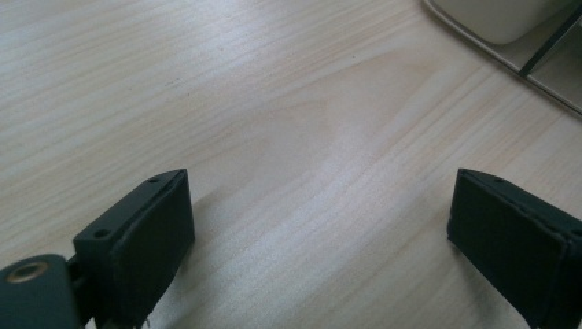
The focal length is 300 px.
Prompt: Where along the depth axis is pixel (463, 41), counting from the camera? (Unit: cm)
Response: 14.5 cm

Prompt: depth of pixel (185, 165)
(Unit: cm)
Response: 11.2 cm

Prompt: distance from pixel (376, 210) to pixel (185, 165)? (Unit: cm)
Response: 7.2 cm

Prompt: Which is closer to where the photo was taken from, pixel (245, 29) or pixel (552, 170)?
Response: pixel (552, 170)

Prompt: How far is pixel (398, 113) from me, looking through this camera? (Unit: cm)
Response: 12.4 cm

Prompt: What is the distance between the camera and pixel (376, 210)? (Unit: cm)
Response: 10.4 cm

